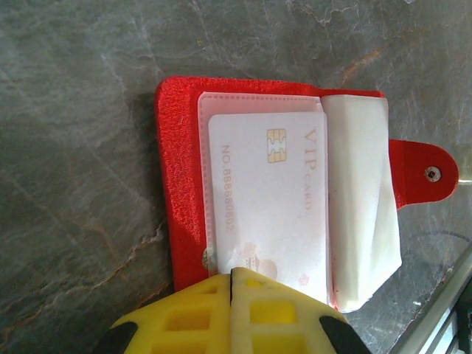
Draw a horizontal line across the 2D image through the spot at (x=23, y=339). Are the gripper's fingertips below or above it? above
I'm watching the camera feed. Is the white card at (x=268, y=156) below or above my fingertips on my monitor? above
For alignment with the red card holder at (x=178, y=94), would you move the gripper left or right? left
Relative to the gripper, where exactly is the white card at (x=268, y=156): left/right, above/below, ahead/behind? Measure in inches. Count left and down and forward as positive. [-0.4, -1.4, 0.9]
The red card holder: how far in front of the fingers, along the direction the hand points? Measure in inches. 0.4
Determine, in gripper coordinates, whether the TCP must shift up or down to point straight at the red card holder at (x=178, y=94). up
